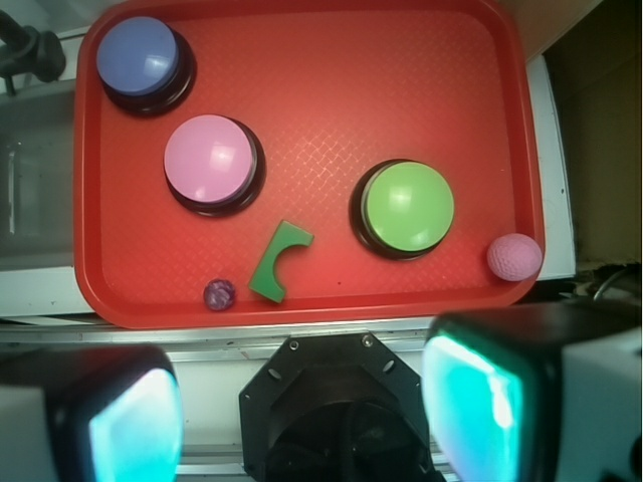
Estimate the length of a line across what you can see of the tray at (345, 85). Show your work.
Actual span ≈ 41.8 cm
Edge pixels: (74, 164), (537, 164)
Span in pixels = 537 − 74 = 463 px
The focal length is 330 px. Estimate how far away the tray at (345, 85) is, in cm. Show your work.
Depth = focal length × actual span ÷ span in pixels = 330 × 41.8 ÷ 463 = 29.8 cm
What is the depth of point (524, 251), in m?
0.273
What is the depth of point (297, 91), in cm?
30.0
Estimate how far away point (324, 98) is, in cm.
30.1
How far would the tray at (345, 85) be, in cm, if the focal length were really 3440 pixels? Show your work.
Depth = focal length × actual span ÷ span in pixels = 3440 × 41.8 ÷ 463 = 310.6 cm
